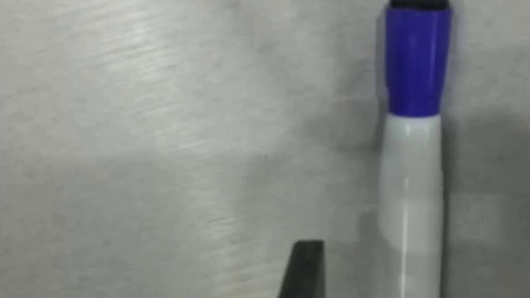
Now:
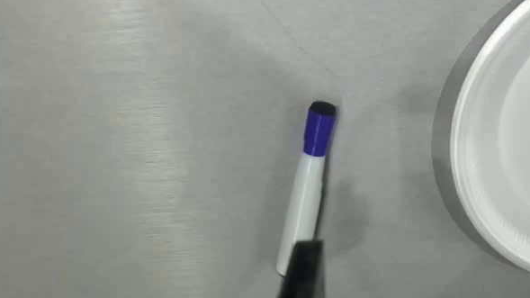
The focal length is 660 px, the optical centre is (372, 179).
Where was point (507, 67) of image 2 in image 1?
out of view
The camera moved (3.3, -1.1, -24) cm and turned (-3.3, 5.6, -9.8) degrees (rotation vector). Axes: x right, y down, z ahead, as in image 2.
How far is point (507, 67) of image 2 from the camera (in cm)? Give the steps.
Match in image 1: out of view, so can't triangulate
Depth by eye ≈ 40.7 cm
